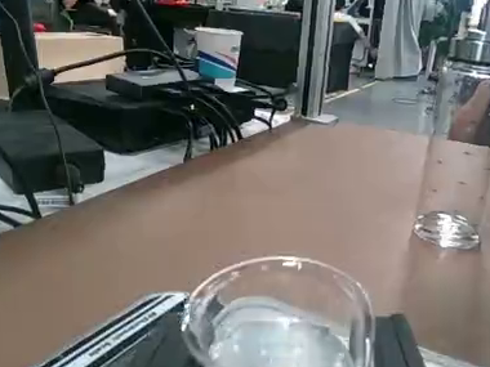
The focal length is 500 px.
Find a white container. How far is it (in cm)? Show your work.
Pixel: (219, 44)
Opposite edges: (213, 77), (219, 28)
Span in pixels = √((219 - 213)² + (77 - 28)²) = 49 px
Actual span ≈ 7.0 cm
Depth = focal length · actual span / span in pixels = 500 · 7.0 / 49 = 71.4 cm
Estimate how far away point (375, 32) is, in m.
6.316
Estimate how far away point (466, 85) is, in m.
0.381
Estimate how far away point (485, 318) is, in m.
0.319
